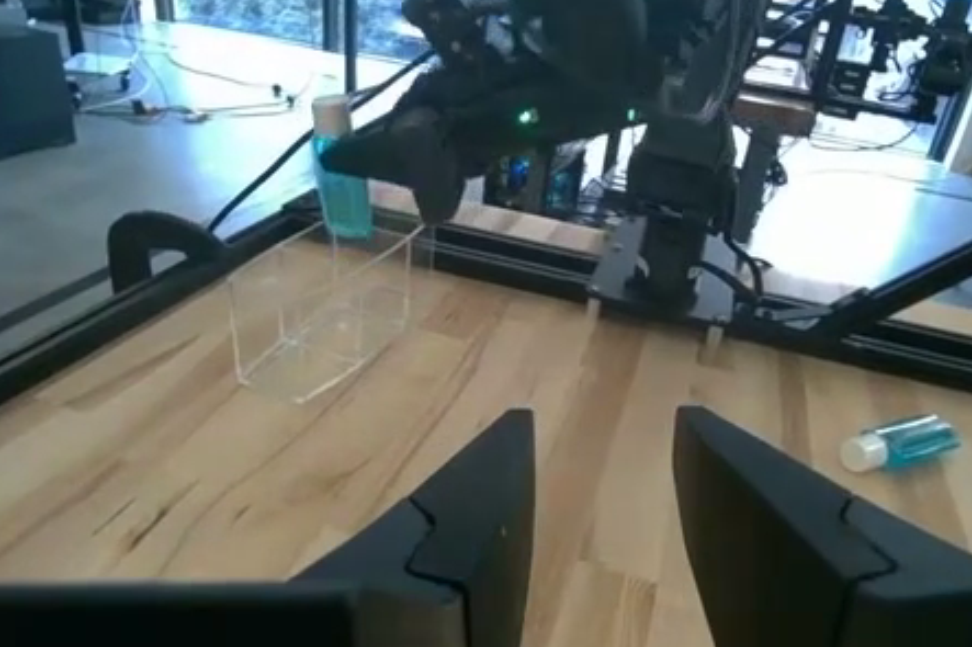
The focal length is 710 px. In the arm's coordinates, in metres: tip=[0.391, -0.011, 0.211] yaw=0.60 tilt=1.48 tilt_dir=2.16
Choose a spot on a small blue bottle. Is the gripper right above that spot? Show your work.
Small blue bottle: at (905, 444)
Going straight down, the gripper lands: below the image
Offset right in the image ≈ 0.259 m
Offset up in the image ≈ 0.303 m
Image right, in the arm's axes = (cos(yaw), sin(yaw)) = (cos(0.60), sin(0.60)) = (0.825, 0.565)
Image up, in the arm's axes = (-sin(yaw), cos(yaw)) = (-0.565, 0.825)
Move = offset right × image right + offset up × image up = 0.259 × (0.825, 0.565) + 0.303 × (-0.565, 0.825) = (0.042, 0.396) m
Goal = tip + move = (0.391, -0.011) + (0.042, 0.396) = (0.433, 0.385) m
Length of the move = √(0.042² + 0.396²) = 0.398 m
Lined up (within 0.02 m)? 0.398 ≥ 0.02, so no
